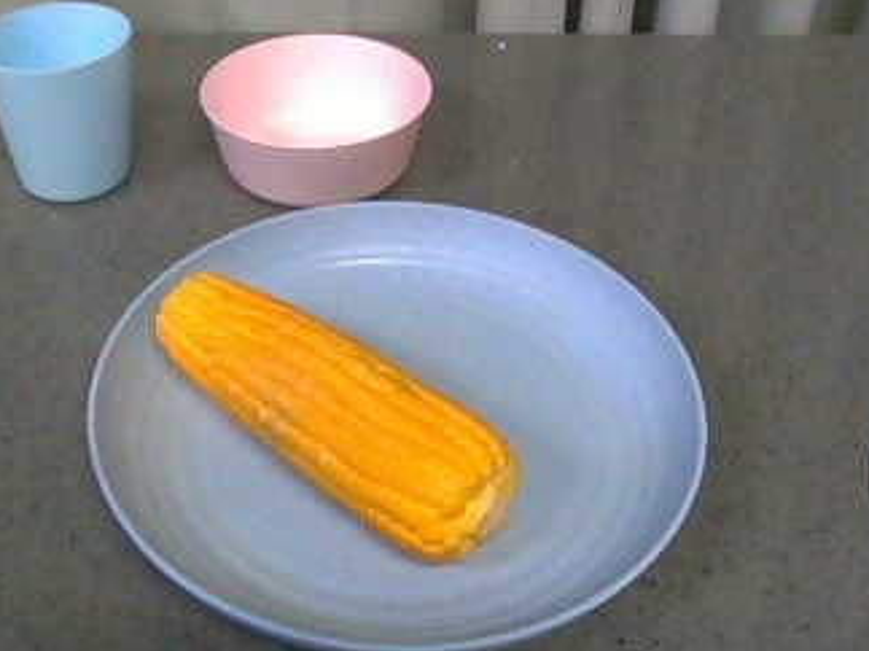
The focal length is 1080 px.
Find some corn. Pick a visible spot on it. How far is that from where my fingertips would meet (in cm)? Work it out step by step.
Where the fingertips would meet: pixel (421, 439), depth: about 10.0 cm
Corn: pixel (410, 461), depth: about 35.0 cm
Forward = object depth - fingertip depth = 35.0 - 10.0 = 25.0 cm
Right of the fingertips: about 1.6 cm
Down from the fingertips: about 6.3 cm
Straight-line distance = sqrt(forward^2 + right^2 + down^2) = sqrt(25.0^2 + 1.6^2 + 6.3^2) = 25.8 cm
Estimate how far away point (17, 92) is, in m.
0.514
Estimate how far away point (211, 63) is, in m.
0.708
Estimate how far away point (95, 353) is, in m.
0.464
